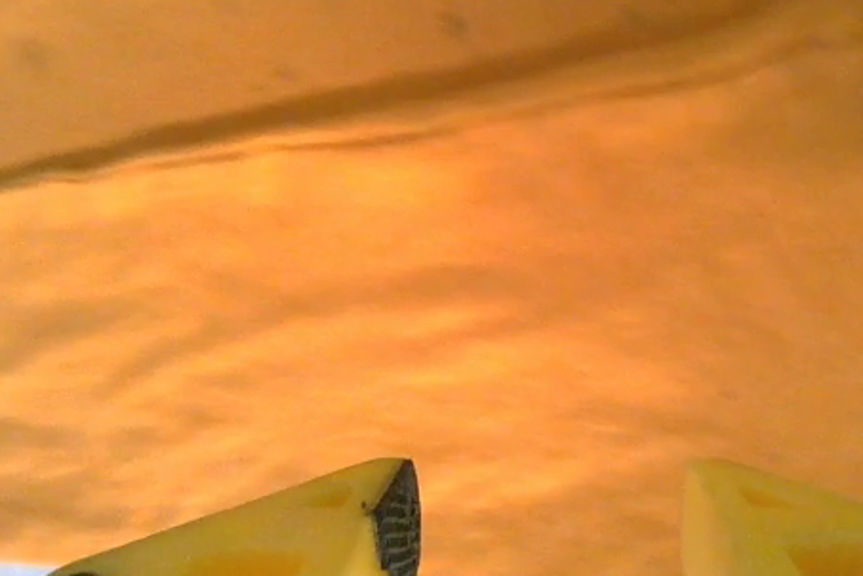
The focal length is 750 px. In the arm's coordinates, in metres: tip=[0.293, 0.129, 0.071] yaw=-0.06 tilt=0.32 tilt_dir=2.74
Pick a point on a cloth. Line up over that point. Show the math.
Cloth: at (503, 224)
Where the gripper would land: (636, 291)
Gap right in the picture ≈ -0.027 m
Gap up in the picture ≈ 0.011 m
Picture right, in the arm's axes = (cos(yaw), sin(yaw)) = (cos(-0.06), sin(-0.06)) = (0.998, -0.060)
Picture up, in the arm's axes = (-sin(yaw), cos(yaw)) = (0.060, 0.998)
Move = gap right × picture right + gap up × picture up = -0.027 × (0.998, -0.060) + 0.011 × (0.060, 0.998) = (-0.026, 0.013) m
Target = tip + move = (0.293, 0.129) + (-0.026, 0.013) = (0.267, 0.142) m
Length of the move = √((-0.026)² + 0.013²) = 0.029 m
Lined up to begin with (within 0.02 m)? 0.029 ≥ 0.02, so no
